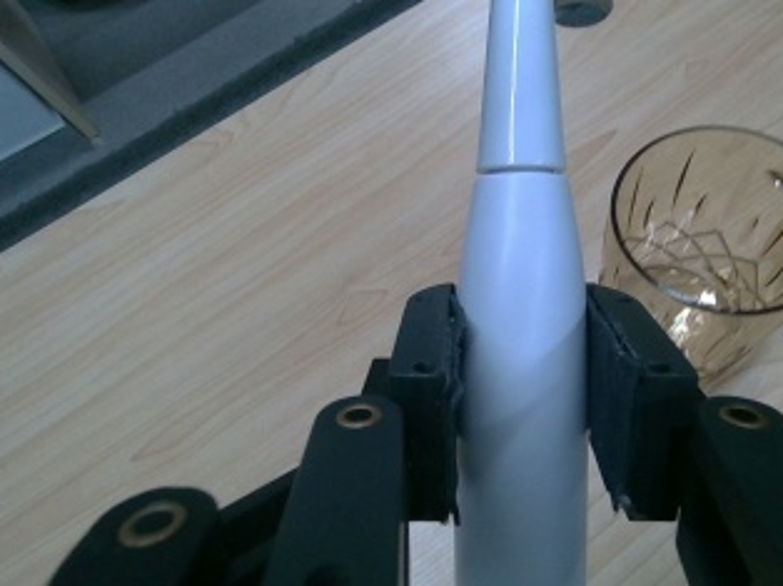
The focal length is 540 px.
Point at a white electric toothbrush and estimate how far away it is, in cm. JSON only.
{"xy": [522, 337], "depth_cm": 9.1}
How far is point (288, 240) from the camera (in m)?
0.325
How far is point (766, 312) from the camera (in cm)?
16.7
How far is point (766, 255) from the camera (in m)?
0.222
